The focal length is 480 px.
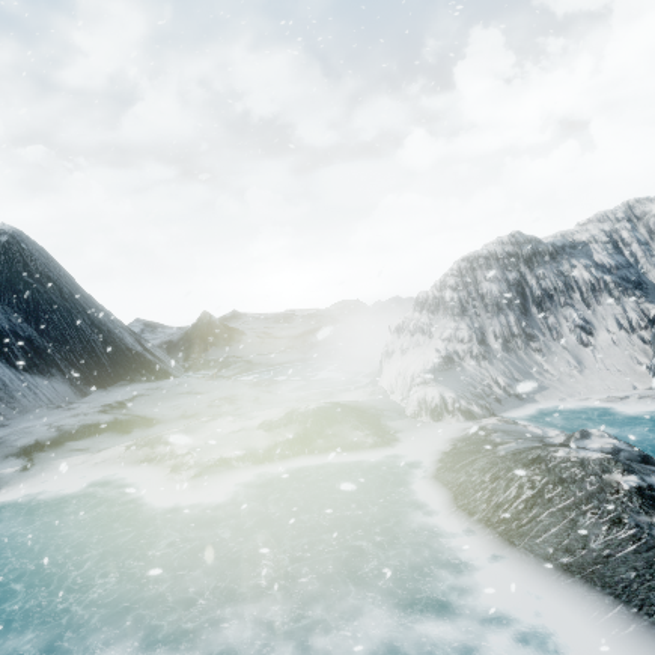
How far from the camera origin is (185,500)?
9.76m

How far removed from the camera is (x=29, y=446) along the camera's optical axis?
13.9 meters

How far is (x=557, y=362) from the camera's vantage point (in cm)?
1622

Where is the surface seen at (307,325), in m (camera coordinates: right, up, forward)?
(-2.11, -0.04, 46.36)

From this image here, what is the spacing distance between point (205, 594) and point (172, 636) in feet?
2.89

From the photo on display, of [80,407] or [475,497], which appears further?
[80,407]

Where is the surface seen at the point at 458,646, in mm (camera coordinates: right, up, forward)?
(1446, -3599, 5360)

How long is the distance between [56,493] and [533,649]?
10.6 meters

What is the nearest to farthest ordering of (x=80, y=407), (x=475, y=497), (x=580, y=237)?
(x=475, y=497) < (x=80, y=407) < (x=580, y=237)

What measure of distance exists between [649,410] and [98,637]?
13204 mm

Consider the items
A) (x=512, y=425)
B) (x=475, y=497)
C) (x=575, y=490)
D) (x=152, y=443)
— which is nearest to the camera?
(x=575, y=490)

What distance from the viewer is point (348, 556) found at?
741 centimetres

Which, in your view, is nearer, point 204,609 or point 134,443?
point 204,609

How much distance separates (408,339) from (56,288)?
21.4 metres

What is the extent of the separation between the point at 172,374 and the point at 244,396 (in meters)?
12.2

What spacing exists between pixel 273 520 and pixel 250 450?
11.0 feet

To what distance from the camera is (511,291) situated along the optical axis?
17913 mm

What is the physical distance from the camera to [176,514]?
30.5 feet

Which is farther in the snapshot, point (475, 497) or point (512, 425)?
point (512, 425)

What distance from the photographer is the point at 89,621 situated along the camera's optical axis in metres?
6.21

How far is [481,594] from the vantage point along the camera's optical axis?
621 cm

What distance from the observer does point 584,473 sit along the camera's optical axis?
24.5ft

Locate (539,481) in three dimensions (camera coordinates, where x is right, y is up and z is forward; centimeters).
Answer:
(319, -239, 764)
